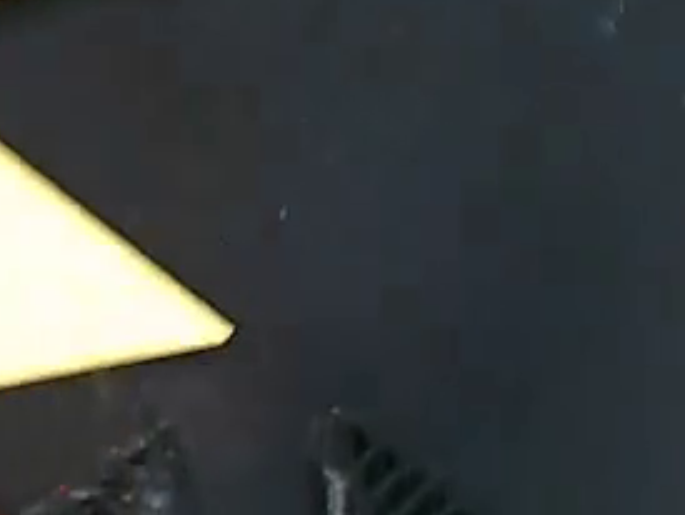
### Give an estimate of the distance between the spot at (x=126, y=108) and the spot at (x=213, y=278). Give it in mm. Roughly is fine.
36 mm

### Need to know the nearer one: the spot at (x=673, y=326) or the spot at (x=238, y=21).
the spot at (x=238, y=21)

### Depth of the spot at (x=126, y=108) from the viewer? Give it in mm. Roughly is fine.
202 mm

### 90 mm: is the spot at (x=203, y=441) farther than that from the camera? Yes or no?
yes

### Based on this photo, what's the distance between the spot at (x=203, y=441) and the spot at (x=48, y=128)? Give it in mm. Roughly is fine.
67 mm

